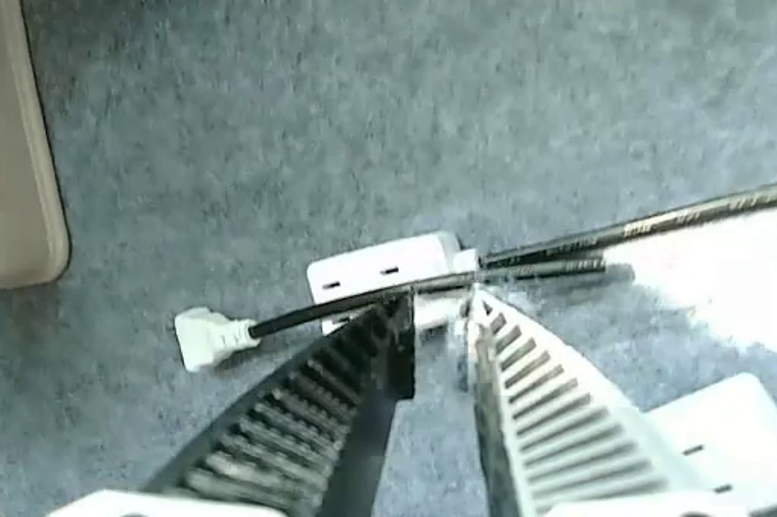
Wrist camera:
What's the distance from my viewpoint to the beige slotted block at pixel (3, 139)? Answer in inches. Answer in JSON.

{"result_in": 11.0}

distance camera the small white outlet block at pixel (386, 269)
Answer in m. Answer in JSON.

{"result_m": 0.212}

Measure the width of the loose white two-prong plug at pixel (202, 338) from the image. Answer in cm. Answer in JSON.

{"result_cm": 2.1}

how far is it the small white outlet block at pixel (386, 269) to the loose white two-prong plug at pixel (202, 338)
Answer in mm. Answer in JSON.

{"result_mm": 84}

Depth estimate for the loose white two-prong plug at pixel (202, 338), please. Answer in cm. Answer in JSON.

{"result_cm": 24.9}

